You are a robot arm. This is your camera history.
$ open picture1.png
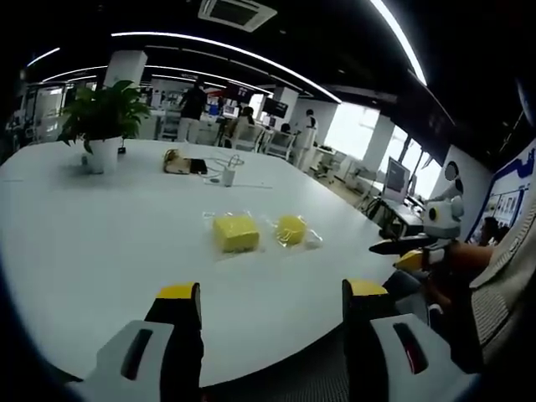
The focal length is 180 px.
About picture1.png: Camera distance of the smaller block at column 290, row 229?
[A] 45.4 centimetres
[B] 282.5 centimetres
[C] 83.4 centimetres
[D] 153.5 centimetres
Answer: A
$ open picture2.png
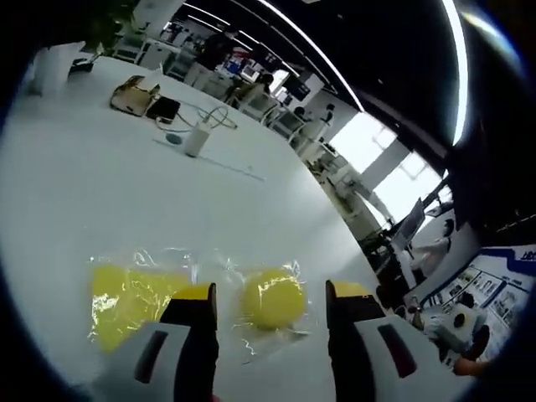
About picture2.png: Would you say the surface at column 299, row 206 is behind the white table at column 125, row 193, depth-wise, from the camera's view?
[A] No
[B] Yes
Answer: B
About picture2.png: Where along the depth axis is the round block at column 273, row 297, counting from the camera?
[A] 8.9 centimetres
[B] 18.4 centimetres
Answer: B
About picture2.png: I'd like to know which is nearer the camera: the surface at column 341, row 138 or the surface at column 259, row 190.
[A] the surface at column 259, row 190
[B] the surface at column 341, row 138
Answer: A
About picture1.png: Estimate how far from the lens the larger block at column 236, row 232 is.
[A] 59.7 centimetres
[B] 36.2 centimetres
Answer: B
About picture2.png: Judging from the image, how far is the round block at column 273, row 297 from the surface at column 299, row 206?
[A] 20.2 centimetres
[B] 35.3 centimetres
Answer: B
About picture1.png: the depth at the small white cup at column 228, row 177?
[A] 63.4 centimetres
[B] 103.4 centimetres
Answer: A
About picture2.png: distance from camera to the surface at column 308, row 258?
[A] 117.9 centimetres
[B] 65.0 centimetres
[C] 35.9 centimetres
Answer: C
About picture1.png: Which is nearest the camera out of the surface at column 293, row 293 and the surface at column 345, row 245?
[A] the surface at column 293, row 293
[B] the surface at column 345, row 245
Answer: A
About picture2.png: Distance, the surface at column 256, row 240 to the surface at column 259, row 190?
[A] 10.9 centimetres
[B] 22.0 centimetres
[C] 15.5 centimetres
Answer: C
